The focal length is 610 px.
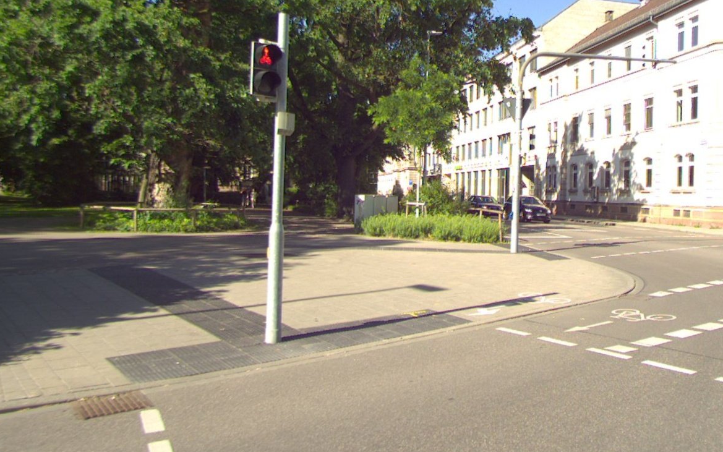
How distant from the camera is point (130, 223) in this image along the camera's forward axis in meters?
21.4

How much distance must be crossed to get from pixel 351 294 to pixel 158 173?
58.0 ft

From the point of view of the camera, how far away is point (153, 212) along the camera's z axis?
22.2 m

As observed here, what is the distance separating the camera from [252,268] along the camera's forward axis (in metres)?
11.6

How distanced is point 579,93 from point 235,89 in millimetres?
32920

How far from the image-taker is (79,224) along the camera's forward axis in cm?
2230

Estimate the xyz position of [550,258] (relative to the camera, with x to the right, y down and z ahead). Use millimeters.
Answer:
(4435, 735, 13969)

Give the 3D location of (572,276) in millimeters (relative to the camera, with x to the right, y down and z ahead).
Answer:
(4040, 933, 11384)

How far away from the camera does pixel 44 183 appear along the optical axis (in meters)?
46.1

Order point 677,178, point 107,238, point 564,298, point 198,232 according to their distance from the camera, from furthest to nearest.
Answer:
point 677,178 > point 198,232 > point 107,238 > point 564,298

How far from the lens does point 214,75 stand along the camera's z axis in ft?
89.5

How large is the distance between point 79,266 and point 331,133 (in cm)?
2356

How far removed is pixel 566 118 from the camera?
47.0 m

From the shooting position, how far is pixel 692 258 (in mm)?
13989

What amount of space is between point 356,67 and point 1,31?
51.0ft

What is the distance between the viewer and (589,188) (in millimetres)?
43682

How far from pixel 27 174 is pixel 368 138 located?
2632 centimetres

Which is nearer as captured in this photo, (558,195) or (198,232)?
(198,232)

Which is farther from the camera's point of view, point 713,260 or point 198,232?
point 198,232

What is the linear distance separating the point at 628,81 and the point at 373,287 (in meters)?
34.5

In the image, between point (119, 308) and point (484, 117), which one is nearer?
point (119, 308)

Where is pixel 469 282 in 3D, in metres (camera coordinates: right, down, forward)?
(1.88, 0.95, 10.49)

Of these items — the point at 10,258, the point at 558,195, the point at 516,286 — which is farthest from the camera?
the point at 558,195
